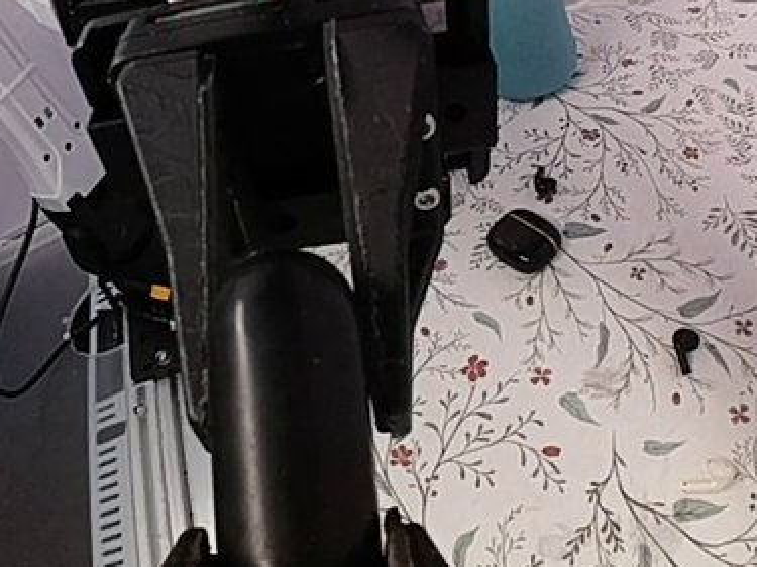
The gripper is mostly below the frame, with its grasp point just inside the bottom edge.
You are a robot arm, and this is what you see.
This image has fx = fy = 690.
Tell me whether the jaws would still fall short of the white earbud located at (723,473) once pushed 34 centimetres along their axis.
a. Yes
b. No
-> b
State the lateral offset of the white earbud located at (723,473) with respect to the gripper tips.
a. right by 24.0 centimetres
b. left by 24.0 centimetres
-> a
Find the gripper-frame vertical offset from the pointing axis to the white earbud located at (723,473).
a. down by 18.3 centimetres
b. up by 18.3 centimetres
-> a
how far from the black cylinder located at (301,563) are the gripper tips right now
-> 1.5 centimetres
